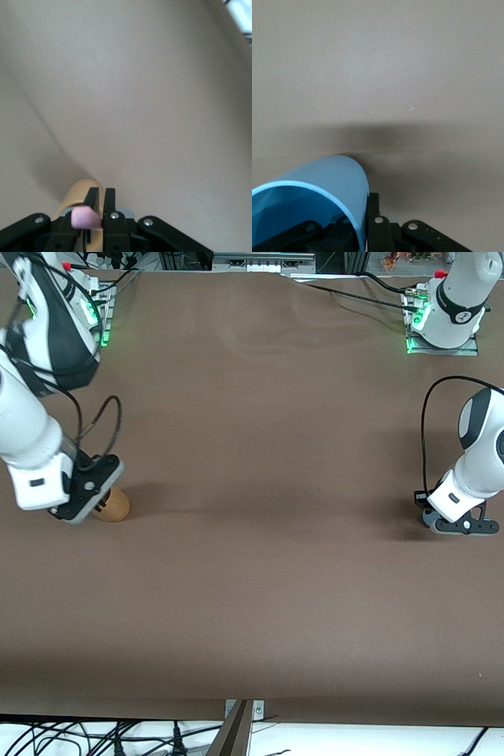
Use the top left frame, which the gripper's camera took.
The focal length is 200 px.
Query: Looking at this photo, is the spot at pixel (33, 221) farther from the camera than the spot at pixel (7, 216)?
Result: no
Query: In this picture, how far from the camera is the pink chopstick at pixel (83, 216)? Round it.
Result: approx. 11 centimetres
Query: Let me know the depth of the spot at pixel (58, 174). Round it.
Result: approx. 39 centimetres
Query: Determine the distance from the spot at pixel (220, 131) to the pink chopstick at pixel (83, 216). Round it.
Result: approx. 38 centimetres
Query: Depth estimate for the spot at pixel (50, 68), please. Round it.
Result: approx. 39 centimetres
Query: The spot at pixel (7, 216) from the spot at pixel (50, 68), distance? Round it.
Result: approx. 31 centimetres
Query: Can you estimate how far the spot at pixel (58, 174) is from the spot at pixel (124, 11)? Round it.
Result: approx. 35 centimetres
